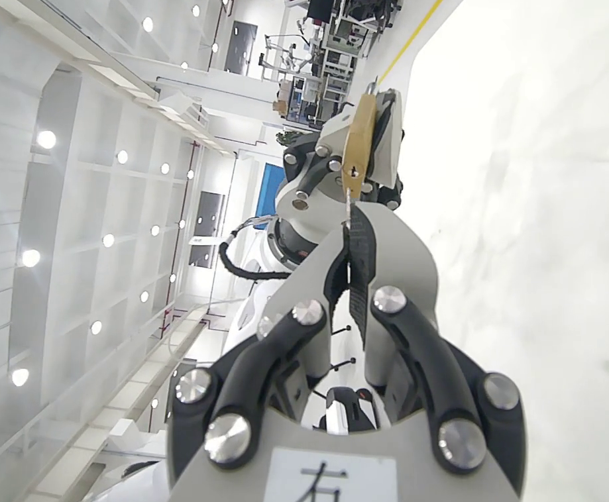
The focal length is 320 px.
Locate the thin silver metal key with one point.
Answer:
(348,206)

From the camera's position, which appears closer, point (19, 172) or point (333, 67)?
point (19, 172)

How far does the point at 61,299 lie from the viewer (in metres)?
4.115

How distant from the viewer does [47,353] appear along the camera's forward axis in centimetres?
404.7

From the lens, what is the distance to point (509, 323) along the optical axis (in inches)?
10.33

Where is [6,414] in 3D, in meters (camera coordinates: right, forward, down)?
(-3.224, 3.570, 1.776)

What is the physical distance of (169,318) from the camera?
21.603 ft

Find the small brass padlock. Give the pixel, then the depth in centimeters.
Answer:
(359,140), 15.5 centimeters

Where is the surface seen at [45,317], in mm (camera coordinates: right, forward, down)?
(-3037, 3914, 779)

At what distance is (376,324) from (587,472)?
0.697 feet

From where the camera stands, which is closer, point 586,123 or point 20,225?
point 586,123

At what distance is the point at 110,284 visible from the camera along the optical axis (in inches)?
197.46

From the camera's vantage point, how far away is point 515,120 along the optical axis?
275 mm

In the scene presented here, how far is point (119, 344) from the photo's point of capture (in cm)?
553.2

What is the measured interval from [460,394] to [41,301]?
15.937 feet

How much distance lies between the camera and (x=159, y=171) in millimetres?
5717

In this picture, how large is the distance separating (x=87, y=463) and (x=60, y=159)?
148.17 inches

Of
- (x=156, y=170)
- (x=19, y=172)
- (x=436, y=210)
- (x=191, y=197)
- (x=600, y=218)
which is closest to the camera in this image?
(x=600, y=218)

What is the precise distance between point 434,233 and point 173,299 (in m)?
6.854
